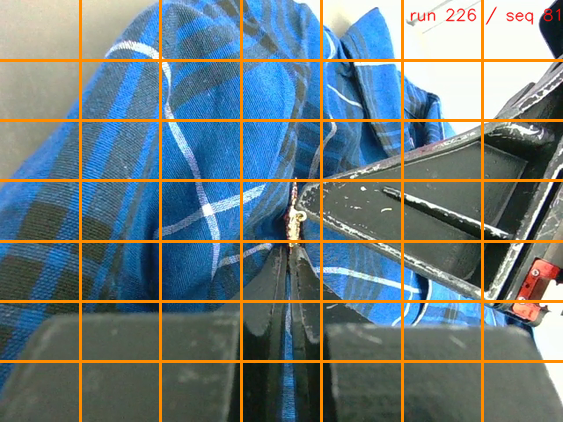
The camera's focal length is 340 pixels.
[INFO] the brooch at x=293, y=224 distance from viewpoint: 13.7 centimetres
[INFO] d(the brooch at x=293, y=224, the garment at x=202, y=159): 4.9 centimetres
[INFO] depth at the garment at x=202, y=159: 10.1 centimetres
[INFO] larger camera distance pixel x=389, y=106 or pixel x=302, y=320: pixel x=389, y=106
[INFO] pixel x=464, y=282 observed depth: 11.6 centimetres
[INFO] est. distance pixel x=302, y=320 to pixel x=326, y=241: 9.3 centimetres
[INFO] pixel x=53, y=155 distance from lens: 6.5 centimetres
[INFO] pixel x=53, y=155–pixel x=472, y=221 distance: 12.4 centimetres
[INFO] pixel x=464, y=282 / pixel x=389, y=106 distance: 16.7 centimetres
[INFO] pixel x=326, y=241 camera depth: 16.5 centimetres
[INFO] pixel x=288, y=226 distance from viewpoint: 13.7 centimetres
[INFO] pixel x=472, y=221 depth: 12.0 centimetres
